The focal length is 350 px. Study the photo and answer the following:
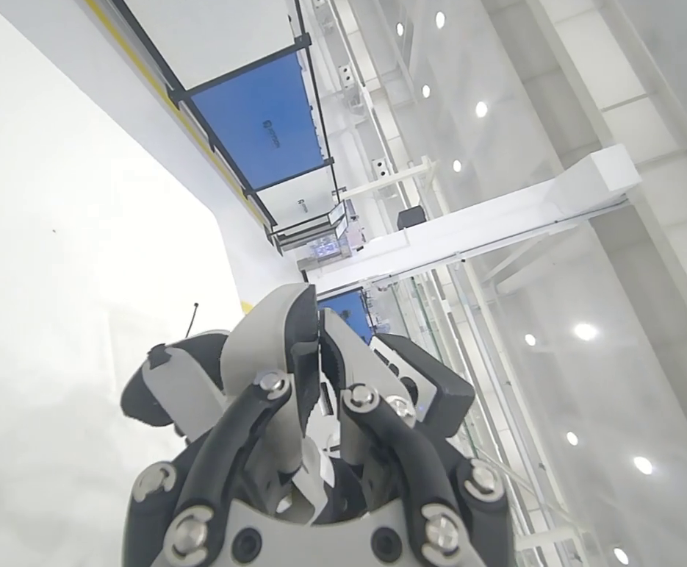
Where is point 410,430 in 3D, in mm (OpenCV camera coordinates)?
(16, 36, 81)

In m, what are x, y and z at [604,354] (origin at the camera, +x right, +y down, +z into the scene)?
(2.415, 0.660, 3.239)

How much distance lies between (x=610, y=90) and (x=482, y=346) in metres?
3.176

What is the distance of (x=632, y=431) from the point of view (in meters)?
3.083

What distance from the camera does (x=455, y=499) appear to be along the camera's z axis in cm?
7.0

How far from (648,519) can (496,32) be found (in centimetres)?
481.7

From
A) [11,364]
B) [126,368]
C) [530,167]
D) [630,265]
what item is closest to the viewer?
[11,364]

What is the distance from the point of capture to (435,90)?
4639 millimetres

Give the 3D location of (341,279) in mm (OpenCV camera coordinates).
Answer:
(-29, -30, 3683)

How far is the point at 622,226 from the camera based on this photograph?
2893 mm

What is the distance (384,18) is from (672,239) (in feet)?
15.163

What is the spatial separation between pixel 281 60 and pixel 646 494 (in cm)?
467.3

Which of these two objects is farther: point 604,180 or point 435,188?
point 435,188

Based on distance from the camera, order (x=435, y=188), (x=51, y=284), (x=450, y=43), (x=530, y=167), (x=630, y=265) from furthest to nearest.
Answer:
1. (x=435, y=188)
2. (x=450, y=43)
3. (x=530, y=167)
4. (x=630, y=265)
5. (x=51, y=284)

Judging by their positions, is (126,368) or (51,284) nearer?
(51,284)

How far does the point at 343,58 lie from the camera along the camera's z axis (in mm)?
4840

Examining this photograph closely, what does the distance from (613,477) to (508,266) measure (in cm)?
246.7

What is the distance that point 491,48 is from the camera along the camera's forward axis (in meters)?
3.640

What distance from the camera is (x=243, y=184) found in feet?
10.750

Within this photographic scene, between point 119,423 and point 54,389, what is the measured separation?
0.231 ft

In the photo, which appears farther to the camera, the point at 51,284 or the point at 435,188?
the point at 435,188

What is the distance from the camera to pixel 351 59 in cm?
484.6

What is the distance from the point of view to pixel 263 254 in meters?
3.565
